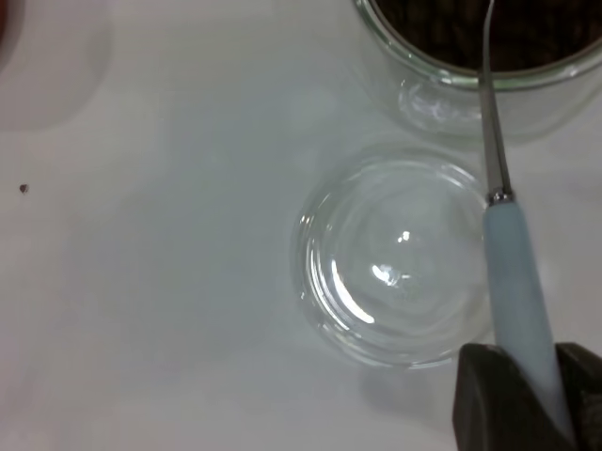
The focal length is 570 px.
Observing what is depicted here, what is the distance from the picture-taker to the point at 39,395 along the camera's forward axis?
265mm

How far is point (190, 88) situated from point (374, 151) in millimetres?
86

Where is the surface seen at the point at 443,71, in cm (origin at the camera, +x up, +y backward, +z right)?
(4.8, -17.2, 4.4)

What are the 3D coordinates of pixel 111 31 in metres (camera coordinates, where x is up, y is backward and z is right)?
(0.090, -0.259, -0.083)

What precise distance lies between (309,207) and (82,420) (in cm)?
14.1

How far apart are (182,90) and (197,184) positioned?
1.65 inches

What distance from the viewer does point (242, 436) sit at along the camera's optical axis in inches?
9.62

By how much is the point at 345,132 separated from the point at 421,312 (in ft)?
0.261

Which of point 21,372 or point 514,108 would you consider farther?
point 21,372

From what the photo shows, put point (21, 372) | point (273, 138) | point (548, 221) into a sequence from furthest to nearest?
point (21, 372) → point (273, 138) → point (548, 221)

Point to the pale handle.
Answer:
[512, 272]

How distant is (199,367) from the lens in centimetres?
24.9

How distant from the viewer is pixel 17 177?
10.56 inches

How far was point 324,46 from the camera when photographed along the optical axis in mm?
239

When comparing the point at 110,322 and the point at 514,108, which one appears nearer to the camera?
the point at 514,108

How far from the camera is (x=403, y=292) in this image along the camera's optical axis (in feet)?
0.758

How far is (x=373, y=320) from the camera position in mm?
233

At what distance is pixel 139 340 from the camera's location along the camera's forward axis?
0.836ft
